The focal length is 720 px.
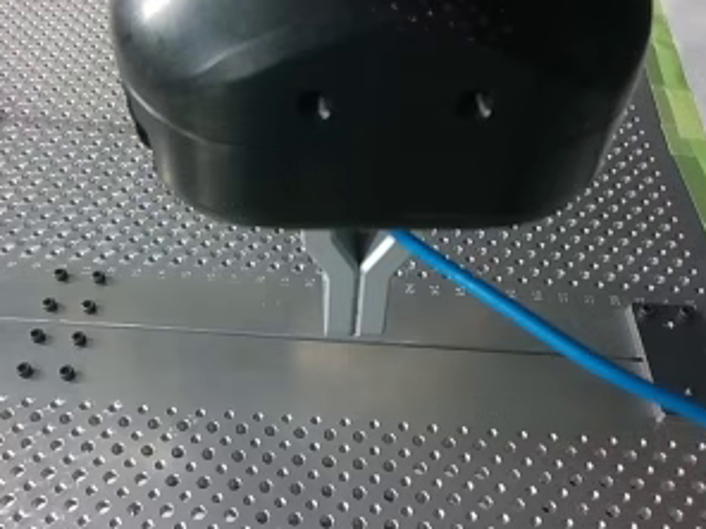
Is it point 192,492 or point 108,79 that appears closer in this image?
point 192,492

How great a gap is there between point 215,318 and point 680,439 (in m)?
0.34

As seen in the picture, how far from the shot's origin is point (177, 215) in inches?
24.26

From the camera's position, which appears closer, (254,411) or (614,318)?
(254,411)

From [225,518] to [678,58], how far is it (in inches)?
27.37

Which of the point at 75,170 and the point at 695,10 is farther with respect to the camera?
the point at 695,10

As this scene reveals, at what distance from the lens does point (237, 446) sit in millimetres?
475

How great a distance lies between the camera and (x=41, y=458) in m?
0.46

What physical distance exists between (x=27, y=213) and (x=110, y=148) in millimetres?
104

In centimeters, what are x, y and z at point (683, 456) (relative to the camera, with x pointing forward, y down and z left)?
(50.0, 12.9, -22.0)

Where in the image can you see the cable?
(561, 341)

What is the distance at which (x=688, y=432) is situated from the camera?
0.51 meters

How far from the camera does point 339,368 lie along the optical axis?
1.719 ft

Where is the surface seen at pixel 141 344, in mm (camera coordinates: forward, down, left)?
(525, 59, 156)

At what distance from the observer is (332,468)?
1.547 ft

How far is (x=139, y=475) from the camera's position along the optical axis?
458mm

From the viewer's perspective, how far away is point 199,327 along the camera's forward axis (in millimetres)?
539

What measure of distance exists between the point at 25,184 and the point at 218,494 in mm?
346
